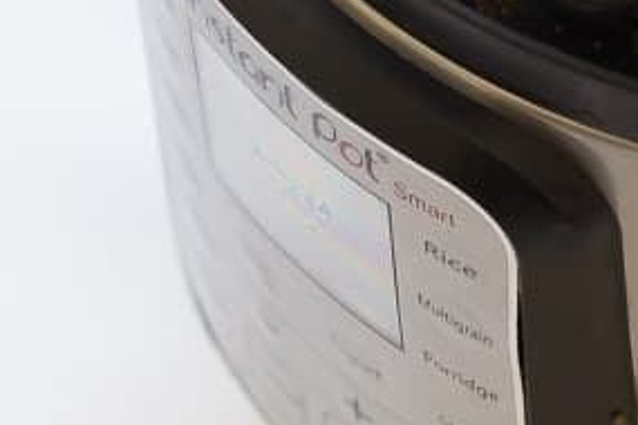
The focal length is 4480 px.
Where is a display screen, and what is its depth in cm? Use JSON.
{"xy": [301, 195], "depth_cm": 87.0}
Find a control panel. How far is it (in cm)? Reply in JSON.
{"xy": [348, 287], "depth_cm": 87.8}
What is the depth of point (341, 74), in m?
0.833
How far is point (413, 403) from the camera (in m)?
0.888
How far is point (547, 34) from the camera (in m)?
0.813
